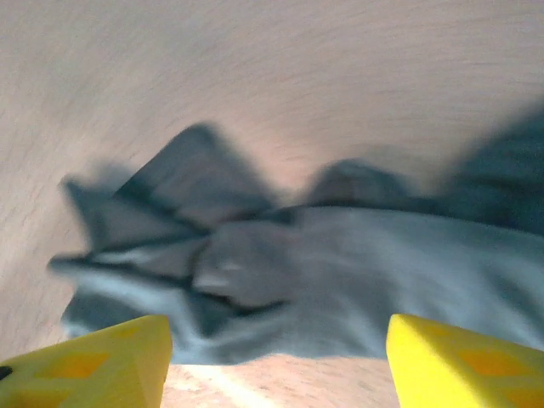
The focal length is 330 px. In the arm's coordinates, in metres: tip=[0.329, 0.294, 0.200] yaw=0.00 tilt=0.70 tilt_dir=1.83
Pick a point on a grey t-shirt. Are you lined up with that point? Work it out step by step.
Grey t-shirt: at (340, 272)
Spot straight below the gripper: (320, 302)
Gap right in the image ≈ 0.014 m
Gap up in the image ≈ 0.019 m
Image right, in the arm's axes = (cos(yaw), sin(yaw)) = (cos(0.00), sin(0.00)) = (1.000, 0.000)
Image up, in the arm's axes = (-sin(yaw), cos(yaw)) = (0.000, 1.000)
Move = gap right × image right + gap up × image up = 0.014 × (1.000, 0.000) + 0.019 × (0.000, 1.000) = (0.014, 0.019) m
Goal = tip + move = (0.329, 0.294) + (0.014, 0.019) = (0.343, 0.313) m
Length of the move = √(0.014² + 0.019²) = 0.024 m
Lined up (within 0.02 m)? 0.024 ≥ 0.02, so no
